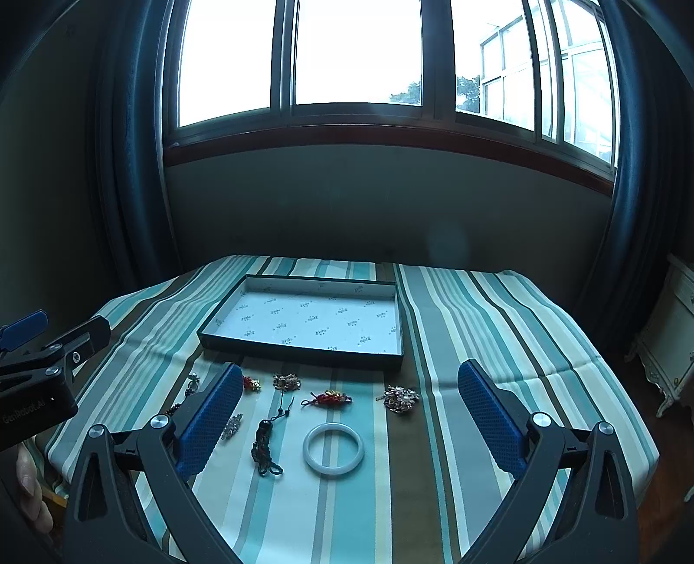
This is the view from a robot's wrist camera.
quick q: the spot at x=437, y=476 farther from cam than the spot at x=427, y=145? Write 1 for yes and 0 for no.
0
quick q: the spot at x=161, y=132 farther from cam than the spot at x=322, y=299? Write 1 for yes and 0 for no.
1
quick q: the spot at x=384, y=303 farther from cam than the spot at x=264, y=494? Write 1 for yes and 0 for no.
1
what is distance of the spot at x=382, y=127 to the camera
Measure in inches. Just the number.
28.7
